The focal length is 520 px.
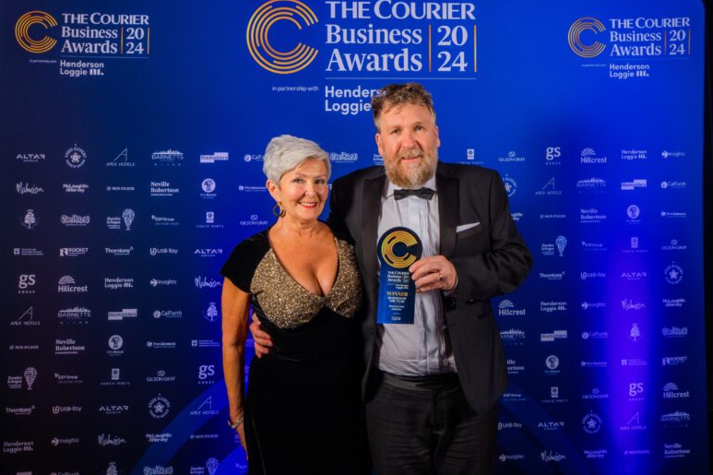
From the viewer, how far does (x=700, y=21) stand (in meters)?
3.15

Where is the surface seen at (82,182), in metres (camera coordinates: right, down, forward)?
(-1.61, -0.33, 3.07)

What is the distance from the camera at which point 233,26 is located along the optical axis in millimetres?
3066

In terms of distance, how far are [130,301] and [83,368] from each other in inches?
18.7

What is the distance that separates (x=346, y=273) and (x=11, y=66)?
2.49 m

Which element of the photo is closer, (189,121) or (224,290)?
(224,290)

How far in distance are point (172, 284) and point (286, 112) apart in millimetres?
1222

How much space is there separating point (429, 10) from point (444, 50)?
0.25 metres

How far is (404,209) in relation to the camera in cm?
203

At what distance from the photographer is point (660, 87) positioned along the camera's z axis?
3.15m

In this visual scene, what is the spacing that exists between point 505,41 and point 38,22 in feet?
9.07

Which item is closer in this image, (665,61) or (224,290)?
(224,290)

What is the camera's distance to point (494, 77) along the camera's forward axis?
3111 mm

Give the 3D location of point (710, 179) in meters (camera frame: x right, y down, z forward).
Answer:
(2.55, -0.42, 3.69)

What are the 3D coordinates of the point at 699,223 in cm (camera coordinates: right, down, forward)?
(211, -9, 316)

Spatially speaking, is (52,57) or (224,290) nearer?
(224,290)

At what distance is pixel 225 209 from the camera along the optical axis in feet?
10.1

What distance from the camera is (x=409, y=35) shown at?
3.09 metres

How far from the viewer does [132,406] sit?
3069 millimetres

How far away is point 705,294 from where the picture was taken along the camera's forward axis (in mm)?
3675

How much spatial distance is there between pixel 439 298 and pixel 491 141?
1.49 m
